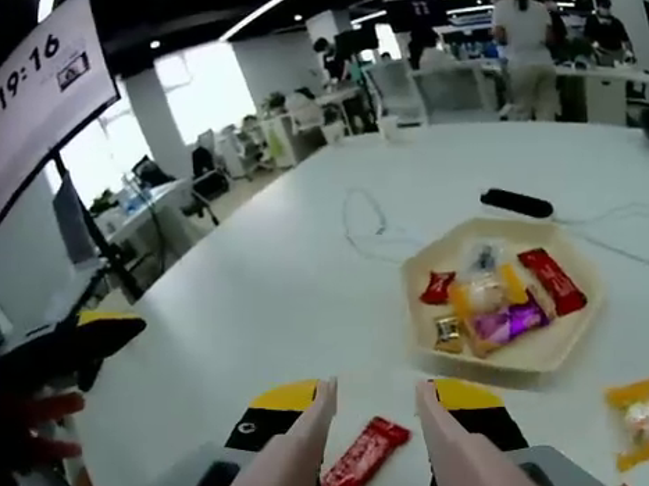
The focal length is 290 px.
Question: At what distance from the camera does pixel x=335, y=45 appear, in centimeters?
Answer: approximately 336.2 centimeters

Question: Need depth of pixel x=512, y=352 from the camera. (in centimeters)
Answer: approximately 19.8 centimeters

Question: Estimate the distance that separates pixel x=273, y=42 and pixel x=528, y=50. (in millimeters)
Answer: approximately 5424 millimeters

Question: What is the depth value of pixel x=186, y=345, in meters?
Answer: approximately 0.390 meters

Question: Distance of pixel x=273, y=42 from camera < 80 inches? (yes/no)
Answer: no

